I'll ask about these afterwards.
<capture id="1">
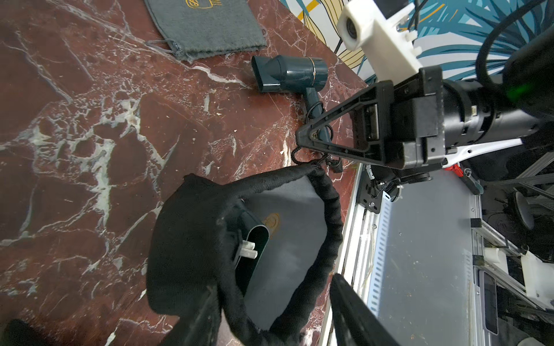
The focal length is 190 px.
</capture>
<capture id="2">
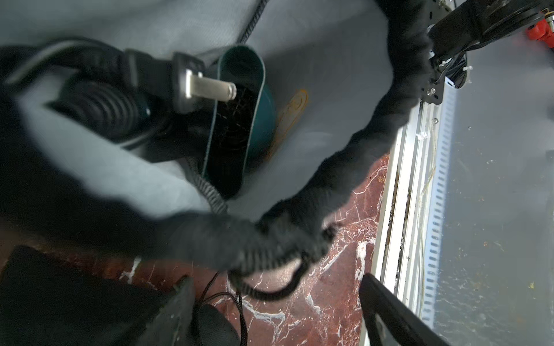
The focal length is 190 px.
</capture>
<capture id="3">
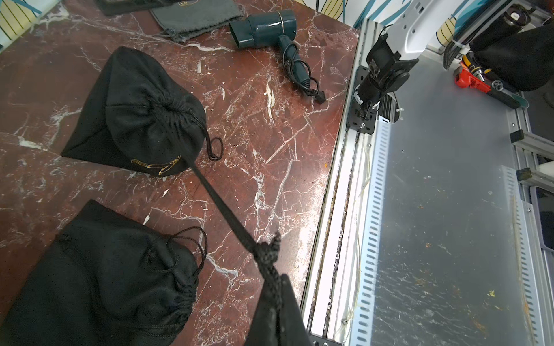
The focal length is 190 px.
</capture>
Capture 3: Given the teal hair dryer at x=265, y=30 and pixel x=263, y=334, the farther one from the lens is the teal hair dryer at x=265, y=30.
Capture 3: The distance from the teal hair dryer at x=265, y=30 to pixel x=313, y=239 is 46 cm.
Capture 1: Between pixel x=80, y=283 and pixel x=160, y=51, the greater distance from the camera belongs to pixel x=160, y=51.
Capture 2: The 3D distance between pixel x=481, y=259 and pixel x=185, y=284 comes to 51 cm.
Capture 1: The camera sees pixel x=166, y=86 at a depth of 32 cm.
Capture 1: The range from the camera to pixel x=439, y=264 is 53 cm.
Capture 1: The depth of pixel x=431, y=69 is 13 cm.
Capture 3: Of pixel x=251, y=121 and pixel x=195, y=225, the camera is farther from pixel x=251, y=121.
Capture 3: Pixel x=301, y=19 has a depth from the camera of 58 cm.
